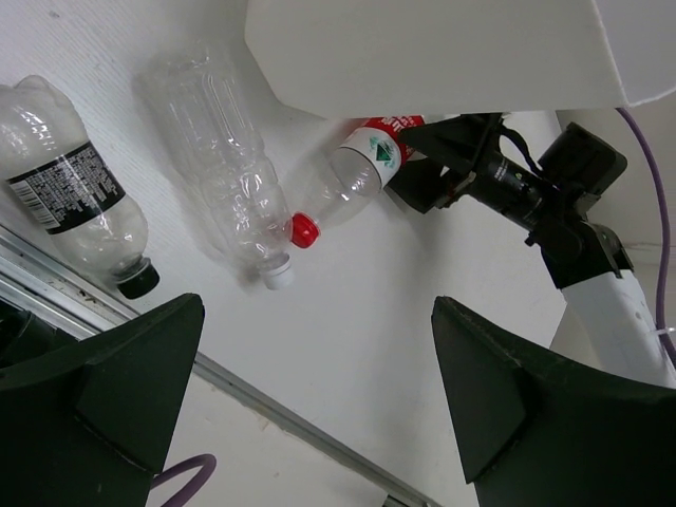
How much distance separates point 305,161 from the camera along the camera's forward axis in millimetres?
428

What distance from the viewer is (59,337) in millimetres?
211

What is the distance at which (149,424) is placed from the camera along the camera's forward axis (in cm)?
11.0

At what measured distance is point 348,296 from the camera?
49.0 cm

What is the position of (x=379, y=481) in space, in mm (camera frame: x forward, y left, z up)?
(570, -69, -309)

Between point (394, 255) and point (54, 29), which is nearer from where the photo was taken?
point (54, 29)

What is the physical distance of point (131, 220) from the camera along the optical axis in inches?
11.35

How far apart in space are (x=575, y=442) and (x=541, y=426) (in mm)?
10

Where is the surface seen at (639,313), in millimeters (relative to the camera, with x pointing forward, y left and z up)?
(391, -295, -53)

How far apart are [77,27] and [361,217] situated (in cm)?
31.5

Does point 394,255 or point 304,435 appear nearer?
point 304,435

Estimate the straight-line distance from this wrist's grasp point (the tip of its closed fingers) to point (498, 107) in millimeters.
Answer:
182

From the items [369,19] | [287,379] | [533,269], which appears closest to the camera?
[369,19]

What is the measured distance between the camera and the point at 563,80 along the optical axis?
205mm

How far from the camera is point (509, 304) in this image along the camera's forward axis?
74.1 cm

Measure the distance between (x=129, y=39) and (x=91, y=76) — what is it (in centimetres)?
4.2

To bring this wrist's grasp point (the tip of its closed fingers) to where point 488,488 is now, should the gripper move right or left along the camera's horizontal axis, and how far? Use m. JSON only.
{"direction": "right", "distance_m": 0.043}

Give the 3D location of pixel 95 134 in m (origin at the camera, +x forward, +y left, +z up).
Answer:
(0.307, 0.175, 0.092)

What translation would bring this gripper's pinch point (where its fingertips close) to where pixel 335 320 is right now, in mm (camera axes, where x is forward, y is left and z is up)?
(333, -12, -56)

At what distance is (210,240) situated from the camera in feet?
1.230

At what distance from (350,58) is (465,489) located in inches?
28.86

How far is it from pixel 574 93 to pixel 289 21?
204 mm

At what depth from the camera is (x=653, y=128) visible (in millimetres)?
728

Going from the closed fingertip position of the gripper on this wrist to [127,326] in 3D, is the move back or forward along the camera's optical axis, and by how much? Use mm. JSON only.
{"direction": "back", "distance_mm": 40}

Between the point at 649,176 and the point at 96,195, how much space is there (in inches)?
37.71

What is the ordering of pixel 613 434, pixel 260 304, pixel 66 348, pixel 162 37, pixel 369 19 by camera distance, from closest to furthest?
pixel 613 434 < pixel 66 348 < pixel 369 19 < pixel 162 37 < pixel 260 304

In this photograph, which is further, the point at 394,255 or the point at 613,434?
the point at 394,255
